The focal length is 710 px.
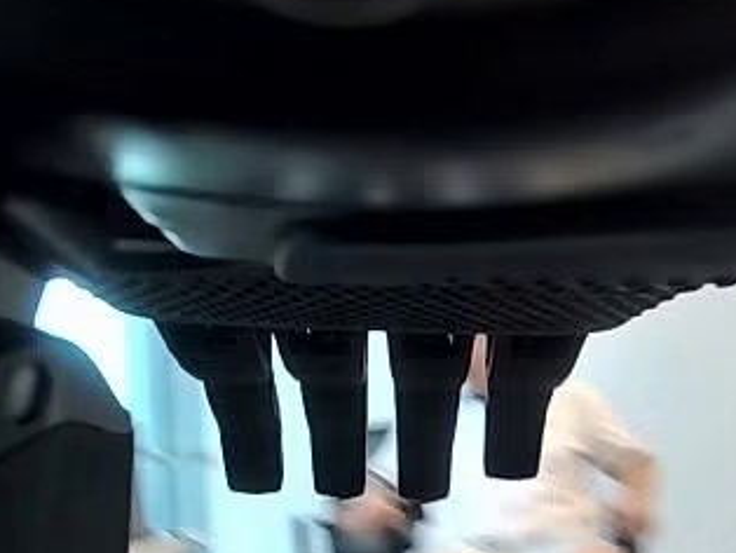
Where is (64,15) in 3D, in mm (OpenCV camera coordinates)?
(-20, -17, 52)

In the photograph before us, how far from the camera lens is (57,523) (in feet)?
0.232

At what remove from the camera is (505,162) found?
0.188 ft

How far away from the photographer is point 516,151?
0.184ft

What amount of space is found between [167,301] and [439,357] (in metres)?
0.062

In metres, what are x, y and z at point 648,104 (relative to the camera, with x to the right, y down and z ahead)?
(0.020, -0.012, 0.052)

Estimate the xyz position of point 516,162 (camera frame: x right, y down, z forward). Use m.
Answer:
(0.012, -0.009, 0.057)

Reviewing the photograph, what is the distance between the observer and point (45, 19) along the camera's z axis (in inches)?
2.07

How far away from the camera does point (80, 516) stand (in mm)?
74

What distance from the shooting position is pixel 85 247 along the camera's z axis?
6.7 cm

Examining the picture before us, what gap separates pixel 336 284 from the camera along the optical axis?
2.83 inches

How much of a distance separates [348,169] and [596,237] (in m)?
0.022

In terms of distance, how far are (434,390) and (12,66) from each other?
95mm

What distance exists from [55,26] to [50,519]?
4.5cm

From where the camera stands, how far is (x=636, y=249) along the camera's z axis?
6.2 centimetres

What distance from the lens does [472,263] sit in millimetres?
65

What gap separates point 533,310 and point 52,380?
0.051 m

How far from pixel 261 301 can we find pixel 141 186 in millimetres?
20
